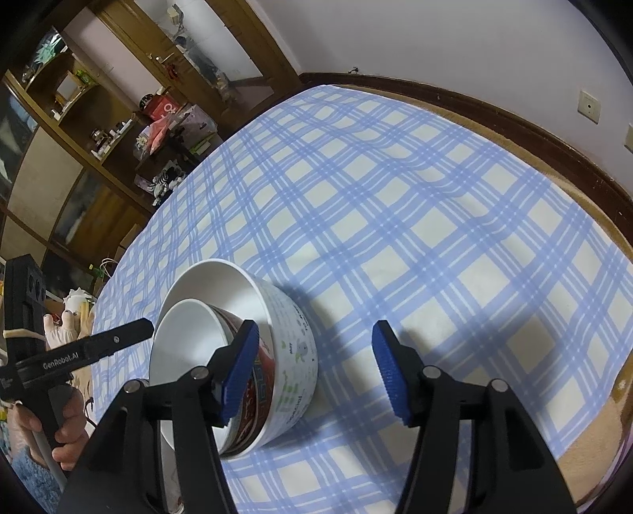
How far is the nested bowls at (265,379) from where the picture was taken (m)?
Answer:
Close to 0.123 m.
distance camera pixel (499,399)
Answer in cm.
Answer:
The camera is 5.2 cm from pixel (499,399).
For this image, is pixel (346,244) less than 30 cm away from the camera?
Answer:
yes
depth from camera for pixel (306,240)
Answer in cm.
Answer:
Its depth is about 22.3 cm.
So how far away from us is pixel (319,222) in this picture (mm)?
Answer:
226 mm.
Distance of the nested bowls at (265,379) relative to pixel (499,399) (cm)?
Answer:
Close to 11.4 cm.
